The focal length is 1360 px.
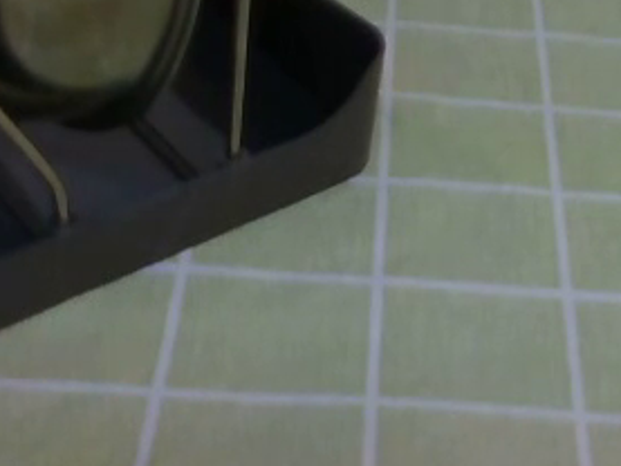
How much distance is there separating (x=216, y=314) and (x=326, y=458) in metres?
0.054

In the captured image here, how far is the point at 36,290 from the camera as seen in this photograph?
1.152 feet

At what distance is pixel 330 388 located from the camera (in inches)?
13.54

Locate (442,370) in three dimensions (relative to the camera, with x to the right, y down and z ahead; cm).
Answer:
(3.4, 3.6, 35.1)

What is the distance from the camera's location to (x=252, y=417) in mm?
335

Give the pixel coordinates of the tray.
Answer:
(36, 231)

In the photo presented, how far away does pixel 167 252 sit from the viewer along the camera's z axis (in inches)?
14.76

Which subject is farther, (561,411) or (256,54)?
(256,54)

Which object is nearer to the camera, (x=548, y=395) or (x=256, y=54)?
(x=548, y=395)

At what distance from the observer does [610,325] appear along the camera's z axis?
366 mm

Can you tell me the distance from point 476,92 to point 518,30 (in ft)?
0.143

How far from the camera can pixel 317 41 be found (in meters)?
0.421

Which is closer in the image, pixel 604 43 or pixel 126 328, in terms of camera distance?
pixel 126 328

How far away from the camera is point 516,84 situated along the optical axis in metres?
0.447

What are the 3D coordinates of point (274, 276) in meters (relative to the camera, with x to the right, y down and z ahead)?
(-0.010, 0.012, 0.372)

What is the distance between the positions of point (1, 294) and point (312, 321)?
0.078 m

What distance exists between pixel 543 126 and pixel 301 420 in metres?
0.146

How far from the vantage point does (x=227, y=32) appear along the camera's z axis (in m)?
0.455
